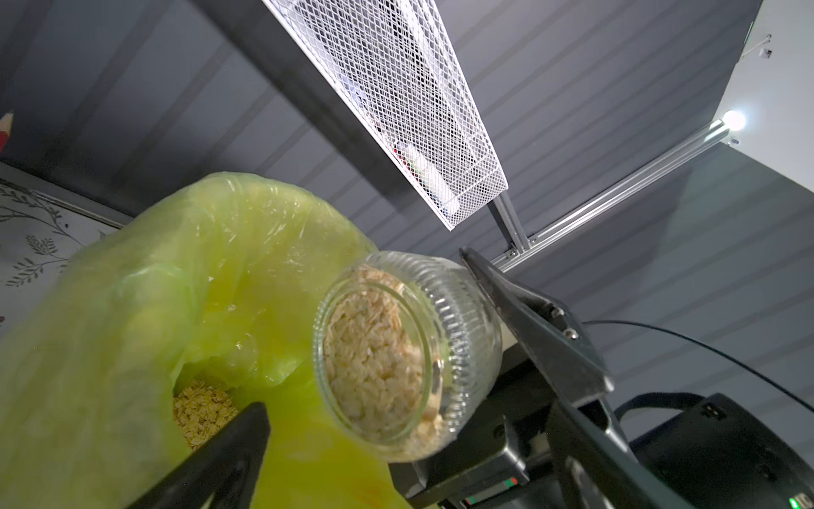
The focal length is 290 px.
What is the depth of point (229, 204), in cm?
20.2
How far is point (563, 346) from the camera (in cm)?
11.3
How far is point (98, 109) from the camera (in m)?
0.325
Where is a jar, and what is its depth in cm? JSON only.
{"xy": [408, 350], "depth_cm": 10.1}
